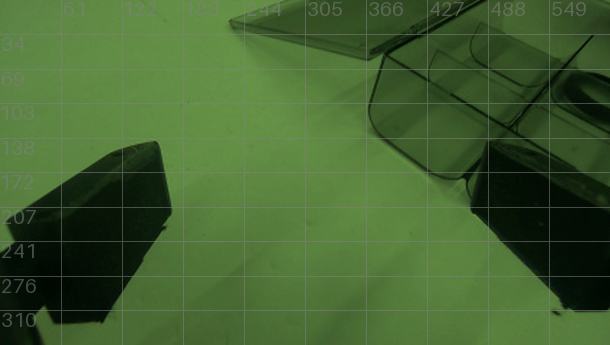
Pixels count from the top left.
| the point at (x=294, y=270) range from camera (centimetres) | 12.1 |
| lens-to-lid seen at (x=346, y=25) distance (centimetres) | 24.0 |
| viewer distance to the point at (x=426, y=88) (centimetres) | 13.3 |
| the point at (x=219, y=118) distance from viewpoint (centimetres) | 16.6 |
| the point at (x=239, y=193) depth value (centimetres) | 14.0 |
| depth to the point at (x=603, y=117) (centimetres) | 19.9 |
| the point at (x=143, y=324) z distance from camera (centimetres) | 10.4 |
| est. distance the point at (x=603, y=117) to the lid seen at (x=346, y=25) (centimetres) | 18.3 |
